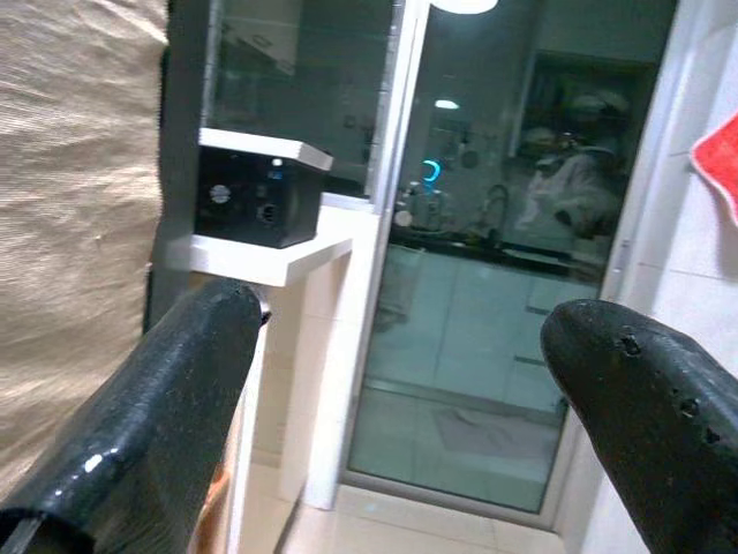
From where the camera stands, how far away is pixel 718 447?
0.058m

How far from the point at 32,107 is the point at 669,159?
47.25 inches

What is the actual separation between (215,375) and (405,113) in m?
1.072

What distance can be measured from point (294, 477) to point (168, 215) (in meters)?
0.819

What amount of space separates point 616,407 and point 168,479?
70 millimetres

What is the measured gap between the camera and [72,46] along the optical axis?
0.283 meters

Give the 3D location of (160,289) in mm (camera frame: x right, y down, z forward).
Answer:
(-196, 19, 433)

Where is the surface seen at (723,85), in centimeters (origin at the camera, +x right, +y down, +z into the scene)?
(72.7, -37.4, 94.8)

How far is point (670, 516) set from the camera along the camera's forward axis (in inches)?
2.58

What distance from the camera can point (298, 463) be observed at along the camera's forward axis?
1049 millimetres

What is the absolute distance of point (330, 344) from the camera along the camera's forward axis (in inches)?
45.13

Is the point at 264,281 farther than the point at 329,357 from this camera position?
No

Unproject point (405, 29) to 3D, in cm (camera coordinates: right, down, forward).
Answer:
(8.0, -53.8, 104.0)

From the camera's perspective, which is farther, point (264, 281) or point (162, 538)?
point (264, 281)

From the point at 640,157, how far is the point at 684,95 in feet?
0.507

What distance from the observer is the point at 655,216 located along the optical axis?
1.078 m

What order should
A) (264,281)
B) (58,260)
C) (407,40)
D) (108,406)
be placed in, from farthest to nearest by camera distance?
(407,40) → (264,281) → (58,260) → (108,406)

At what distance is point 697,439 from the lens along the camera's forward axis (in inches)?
2.41

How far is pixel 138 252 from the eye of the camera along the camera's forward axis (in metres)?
0.380

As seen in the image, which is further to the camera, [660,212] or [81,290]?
[660,212]

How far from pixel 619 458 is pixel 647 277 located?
1164mm

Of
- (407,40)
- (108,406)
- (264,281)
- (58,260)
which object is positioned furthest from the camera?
(407,40)

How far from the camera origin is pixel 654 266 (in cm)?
105.5
